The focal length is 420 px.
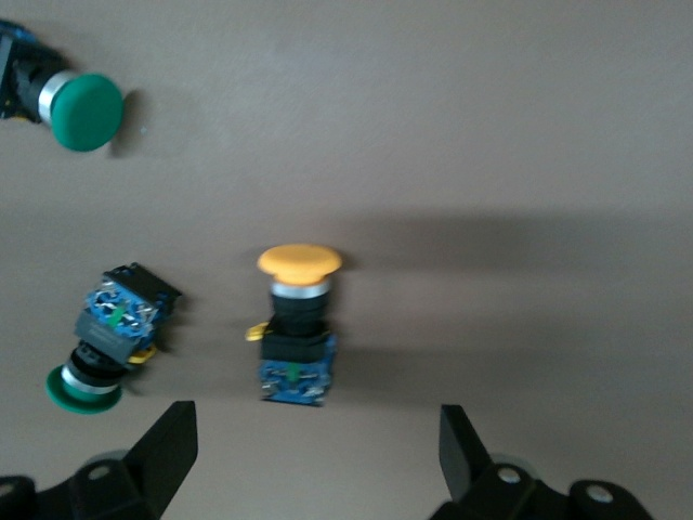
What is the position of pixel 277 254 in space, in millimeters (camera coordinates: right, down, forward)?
(-35, -4, 207)

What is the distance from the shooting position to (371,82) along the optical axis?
202mm

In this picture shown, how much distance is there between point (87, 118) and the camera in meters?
0.194

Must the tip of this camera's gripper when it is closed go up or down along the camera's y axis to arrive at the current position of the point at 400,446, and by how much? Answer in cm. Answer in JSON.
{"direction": "down", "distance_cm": 5.0}

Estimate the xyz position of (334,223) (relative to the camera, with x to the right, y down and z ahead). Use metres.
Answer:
(-0.008, -0.020, 0.220)

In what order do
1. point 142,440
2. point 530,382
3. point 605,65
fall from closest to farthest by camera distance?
point 142,440
point 605,65
point 530,382

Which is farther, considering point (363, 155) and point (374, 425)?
point (374, 425)

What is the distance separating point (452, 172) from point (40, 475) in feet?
1.065

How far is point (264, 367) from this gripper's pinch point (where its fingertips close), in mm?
59

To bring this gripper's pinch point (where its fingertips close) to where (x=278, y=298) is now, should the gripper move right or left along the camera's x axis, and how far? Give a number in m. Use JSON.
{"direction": "left", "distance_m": 0.023}

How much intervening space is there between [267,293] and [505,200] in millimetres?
134

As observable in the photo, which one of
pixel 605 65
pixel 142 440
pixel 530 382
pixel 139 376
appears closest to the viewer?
pixel 142 440

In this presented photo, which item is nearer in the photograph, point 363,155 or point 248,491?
point 363,155

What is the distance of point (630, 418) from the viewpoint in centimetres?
23.0

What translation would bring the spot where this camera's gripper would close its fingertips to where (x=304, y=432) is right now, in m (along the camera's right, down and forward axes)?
(-0.016, 0.043, 0.087)

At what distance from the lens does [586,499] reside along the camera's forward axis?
94 mm

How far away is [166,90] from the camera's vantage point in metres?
0.212

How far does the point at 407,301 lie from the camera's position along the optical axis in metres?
0.226

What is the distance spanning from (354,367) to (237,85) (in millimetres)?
162

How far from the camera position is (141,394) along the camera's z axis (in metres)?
0.255

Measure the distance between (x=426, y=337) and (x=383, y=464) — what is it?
85mm

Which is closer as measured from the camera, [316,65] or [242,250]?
[316,65]

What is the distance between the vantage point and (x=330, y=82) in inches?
8.02

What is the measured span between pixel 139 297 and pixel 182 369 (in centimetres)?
5.9

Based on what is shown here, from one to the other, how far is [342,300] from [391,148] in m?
0.084

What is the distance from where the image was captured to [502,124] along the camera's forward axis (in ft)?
0.659

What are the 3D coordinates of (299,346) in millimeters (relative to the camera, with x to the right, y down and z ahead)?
(-25, 42, 209)
